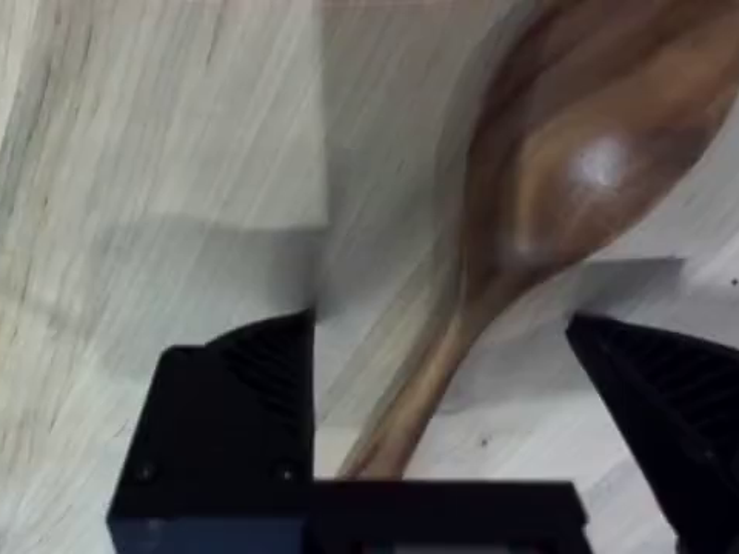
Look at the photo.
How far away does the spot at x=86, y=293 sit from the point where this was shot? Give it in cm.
19 centimeters
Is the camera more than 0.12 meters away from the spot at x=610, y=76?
yes
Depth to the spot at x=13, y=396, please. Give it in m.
0.21 meters
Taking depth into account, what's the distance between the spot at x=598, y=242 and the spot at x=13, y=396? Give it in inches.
9 inches
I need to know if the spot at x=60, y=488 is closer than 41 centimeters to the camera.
yes
